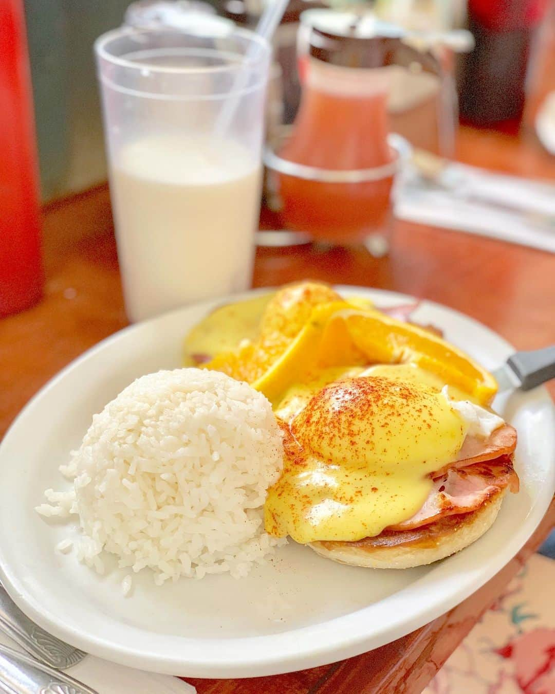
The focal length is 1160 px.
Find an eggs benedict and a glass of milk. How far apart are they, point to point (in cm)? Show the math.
Eggs benedict: at (388, 469), depth ≈ 45.3 cm
Glass of milk: at (182, 158), depth ≈ 57.5 cm
Difference across the image ≈ 16.7 cm
Depth difference = 57.5 - 45.3 = 12.2 cm
Straight-line distance = sqrt(difference across the image^2 + depth difference^2) = sqrt(16.7^2 + 12.2^2) = 20.7 cm
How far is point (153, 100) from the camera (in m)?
0.556
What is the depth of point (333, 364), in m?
0.526
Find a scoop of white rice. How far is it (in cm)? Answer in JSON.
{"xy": [176, 477], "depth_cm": 45.0}
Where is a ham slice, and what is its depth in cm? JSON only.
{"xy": [463, 491], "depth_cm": 45.2}
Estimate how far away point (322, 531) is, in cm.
43.9
